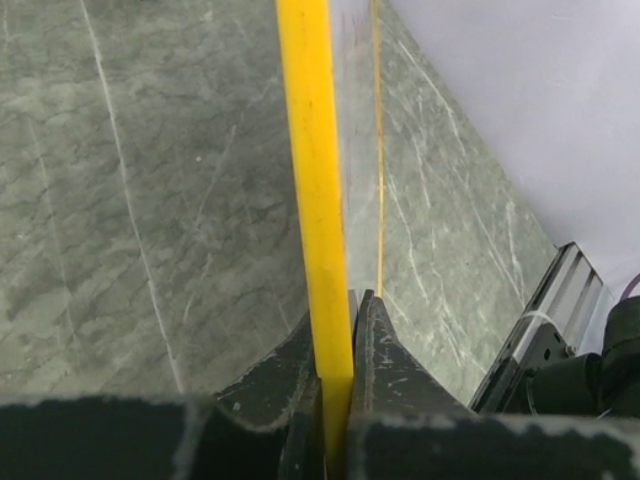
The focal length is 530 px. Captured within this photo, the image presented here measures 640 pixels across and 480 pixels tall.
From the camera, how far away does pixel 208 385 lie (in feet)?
0.915

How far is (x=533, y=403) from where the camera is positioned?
41.2 cm

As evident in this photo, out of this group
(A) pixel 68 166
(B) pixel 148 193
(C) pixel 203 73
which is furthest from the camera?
(C) pixel 203 73

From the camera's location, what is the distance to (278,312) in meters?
0.327

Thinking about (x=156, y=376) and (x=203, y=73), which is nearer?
(x=156, y=376)

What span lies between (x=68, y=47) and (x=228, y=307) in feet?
0.577

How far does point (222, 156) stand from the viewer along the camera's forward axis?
13.98 inches

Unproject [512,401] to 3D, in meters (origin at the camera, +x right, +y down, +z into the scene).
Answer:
(0.155, 0.130, 0.412)

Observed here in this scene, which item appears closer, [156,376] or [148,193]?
[156,376]

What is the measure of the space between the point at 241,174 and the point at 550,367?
290mm

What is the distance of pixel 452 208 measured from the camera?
0.507 metres

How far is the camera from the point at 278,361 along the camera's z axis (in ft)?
0.315

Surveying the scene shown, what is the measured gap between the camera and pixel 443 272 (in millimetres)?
451

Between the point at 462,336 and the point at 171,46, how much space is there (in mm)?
308

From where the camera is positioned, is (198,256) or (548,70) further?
(548,70)

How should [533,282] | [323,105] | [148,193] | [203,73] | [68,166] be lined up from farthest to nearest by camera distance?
[533,282], [203,73], [148,193], [68,166], [323,105]

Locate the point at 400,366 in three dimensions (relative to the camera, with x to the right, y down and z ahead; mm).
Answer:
(14, 22, 91)

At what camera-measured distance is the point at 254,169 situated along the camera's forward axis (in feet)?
1.205

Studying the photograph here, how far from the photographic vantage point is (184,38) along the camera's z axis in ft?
1.255

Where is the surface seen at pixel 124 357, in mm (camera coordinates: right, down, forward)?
(-91, 56, 260)

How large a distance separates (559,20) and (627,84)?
103 mm

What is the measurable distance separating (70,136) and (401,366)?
26.3cm

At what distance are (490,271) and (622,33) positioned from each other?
0.299 meters
